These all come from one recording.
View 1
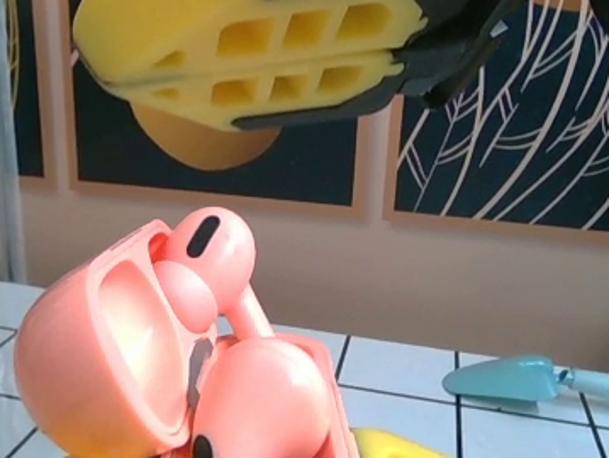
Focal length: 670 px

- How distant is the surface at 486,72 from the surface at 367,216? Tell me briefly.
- My estimate is 17.6 centimeters.
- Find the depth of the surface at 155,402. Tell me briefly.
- About 6.7 centimeters.
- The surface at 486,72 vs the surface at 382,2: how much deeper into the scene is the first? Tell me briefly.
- That's about 50.0 centimeters.
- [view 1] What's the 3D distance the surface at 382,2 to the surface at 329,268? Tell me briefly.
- Around 58.8 centimeters.
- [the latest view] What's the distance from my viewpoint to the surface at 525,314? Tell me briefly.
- It's about 67.7 centimeters away.
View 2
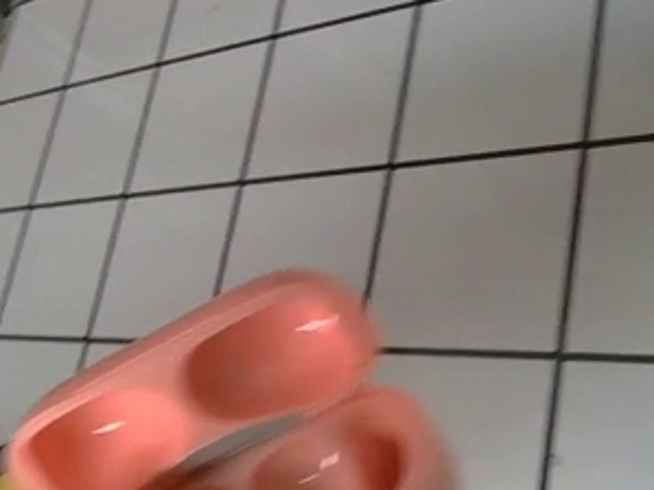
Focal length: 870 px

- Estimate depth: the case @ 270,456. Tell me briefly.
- It's roughly 12.9 centimeters from the lens.
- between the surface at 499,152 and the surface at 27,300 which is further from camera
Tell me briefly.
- It would be the surface at 27,300.
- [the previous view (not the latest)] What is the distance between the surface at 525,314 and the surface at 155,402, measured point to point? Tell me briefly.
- About 65.5 centimeters apart.
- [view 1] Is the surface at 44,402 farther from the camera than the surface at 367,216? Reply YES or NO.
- NO
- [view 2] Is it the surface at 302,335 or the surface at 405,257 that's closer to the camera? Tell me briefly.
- The surface at 302,335 is the nearer one.
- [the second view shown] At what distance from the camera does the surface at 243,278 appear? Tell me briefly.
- I'd estimate 48.8 centimeters.
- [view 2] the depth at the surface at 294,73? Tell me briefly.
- Estimated at 53.0 centimeters.
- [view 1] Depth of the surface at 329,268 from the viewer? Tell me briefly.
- Close to 70.5 centimeters.
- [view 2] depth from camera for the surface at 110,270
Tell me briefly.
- Close to 55.0 centimeters.
